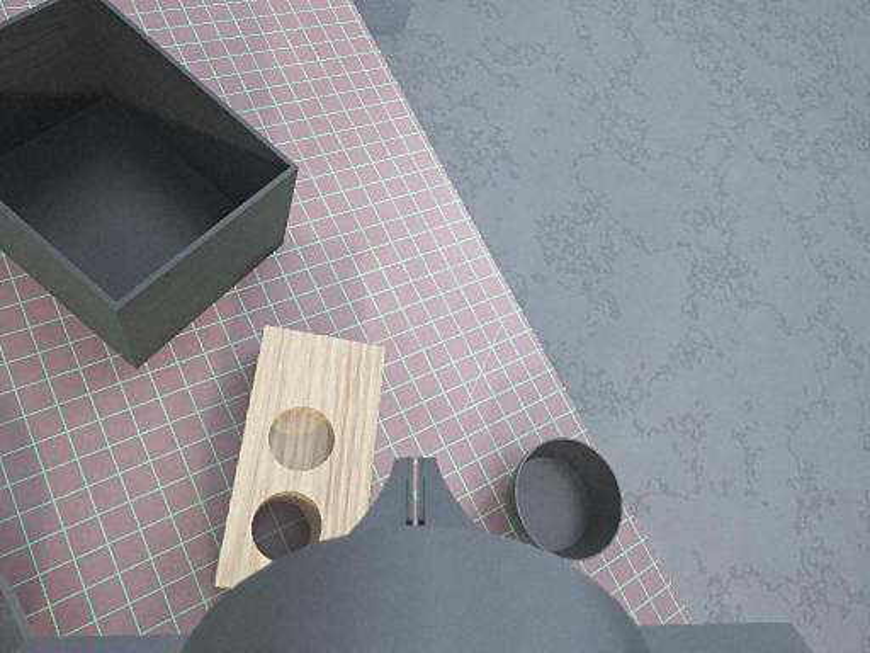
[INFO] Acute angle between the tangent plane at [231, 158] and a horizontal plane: 90°
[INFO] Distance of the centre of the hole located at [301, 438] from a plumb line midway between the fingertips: 4.2cm
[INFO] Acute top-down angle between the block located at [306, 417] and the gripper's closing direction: 85°
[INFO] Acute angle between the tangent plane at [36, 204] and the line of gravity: 90°
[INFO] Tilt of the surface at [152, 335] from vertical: 0°
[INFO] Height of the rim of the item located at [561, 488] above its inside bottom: 2.3cm
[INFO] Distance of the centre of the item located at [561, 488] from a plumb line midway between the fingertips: 13.9cm
